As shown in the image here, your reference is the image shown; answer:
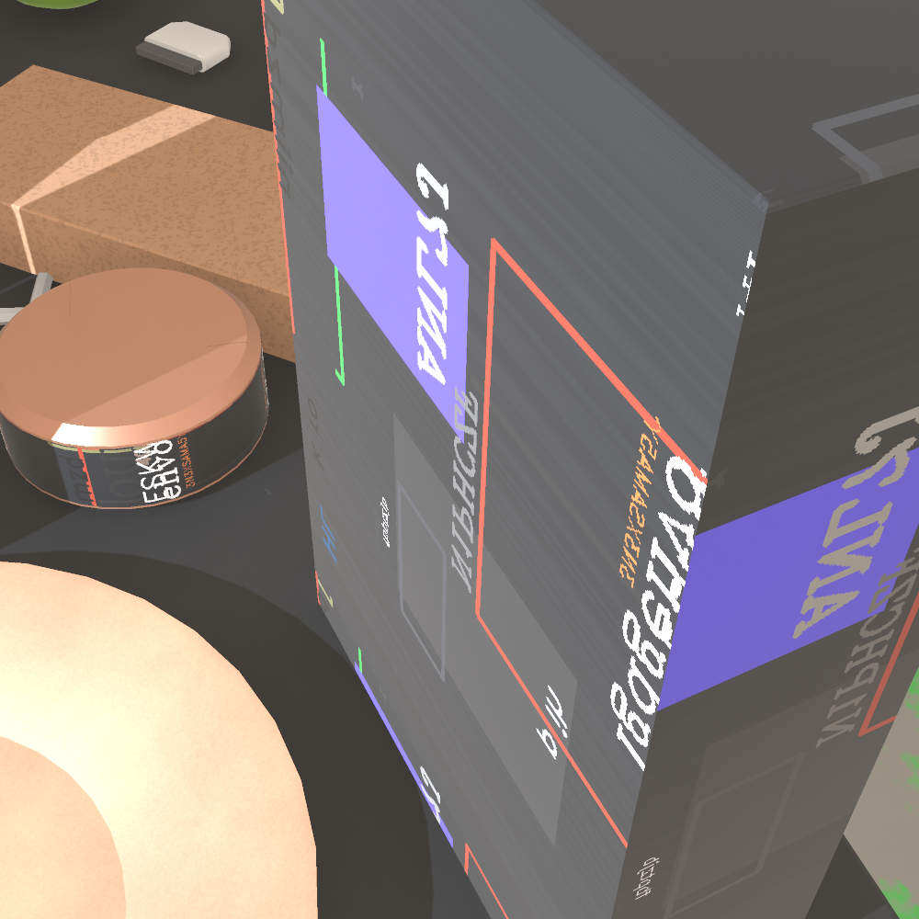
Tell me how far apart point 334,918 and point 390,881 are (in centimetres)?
1.6

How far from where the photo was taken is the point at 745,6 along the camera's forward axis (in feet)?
0.509

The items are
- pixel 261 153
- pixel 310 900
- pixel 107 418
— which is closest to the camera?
pixel 310 900

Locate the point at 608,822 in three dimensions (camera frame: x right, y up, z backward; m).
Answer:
(0.025, -0.061, -0.218)

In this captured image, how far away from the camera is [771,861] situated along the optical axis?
252 mm

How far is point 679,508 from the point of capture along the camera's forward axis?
161 millimetres

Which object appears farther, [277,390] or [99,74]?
[99,74]

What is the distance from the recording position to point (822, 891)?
1.043 ft

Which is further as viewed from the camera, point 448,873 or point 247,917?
point 448,873

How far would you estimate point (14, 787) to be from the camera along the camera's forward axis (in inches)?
12.99

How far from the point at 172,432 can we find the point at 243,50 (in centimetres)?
29.4

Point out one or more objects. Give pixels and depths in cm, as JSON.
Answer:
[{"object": "can", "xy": [131, 388], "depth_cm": 39.1}]

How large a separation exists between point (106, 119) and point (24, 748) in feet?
0.881

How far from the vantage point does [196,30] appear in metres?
0.605

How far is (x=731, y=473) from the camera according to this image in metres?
0.154

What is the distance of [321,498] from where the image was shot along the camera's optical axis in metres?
0.333

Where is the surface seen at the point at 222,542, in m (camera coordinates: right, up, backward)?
(-0.072, -0.025, -0.394)

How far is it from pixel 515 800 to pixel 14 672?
0.156 m
